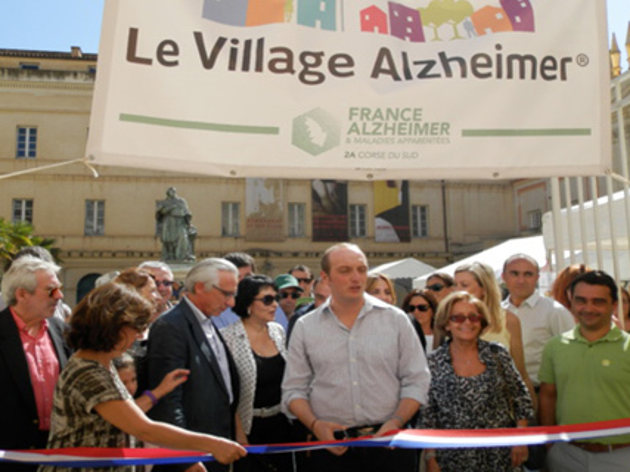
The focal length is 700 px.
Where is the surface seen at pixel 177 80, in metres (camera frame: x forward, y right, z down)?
(2.90, -0.58, -0.65)

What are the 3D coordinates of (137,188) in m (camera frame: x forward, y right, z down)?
(29.04, -7.45, -2.02)

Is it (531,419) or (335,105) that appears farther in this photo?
(531,419)

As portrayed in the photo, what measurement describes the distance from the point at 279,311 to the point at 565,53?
3551mm

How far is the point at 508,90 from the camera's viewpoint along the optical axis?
3239 millimetres

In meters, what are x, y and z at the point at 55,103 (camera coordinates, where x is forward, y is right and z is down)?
(28.76, -10.87, -5.53)

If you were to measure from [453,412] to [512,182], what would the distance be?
3077 centimetres

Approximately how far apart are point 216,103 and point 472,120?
117cm

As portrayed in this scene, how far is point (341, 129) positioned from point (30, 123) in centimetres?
2843

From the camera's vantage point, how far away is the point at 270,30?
306 cm

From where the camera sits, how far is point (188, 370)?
11.3ft

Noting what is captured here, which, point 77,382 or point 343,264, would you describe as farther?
point 343,264

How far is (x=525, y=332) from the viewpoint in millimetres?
4687

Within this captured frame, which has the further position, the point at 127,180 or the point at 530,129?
the point at 127,180

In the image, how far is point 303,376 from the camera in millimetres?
3452

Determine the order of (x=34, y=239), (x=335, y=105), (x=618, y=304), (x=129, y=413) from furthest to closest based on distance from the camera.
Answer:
(x=34, y=239) > (x=618, y=304) > (x=335, y=105) > (x=129, y=413)

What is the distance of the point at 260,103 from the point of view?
3.02 meters

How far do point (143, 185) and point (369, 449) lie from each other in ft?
88.8

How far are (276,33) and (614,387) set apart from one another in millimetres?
2323

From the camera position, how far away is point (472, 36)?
328cm

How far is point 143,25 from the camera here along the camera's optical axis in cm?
288

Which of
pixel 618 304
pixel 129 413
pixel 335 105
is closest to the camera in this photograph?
pixel 129 413

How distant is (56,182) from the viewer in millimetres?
28286
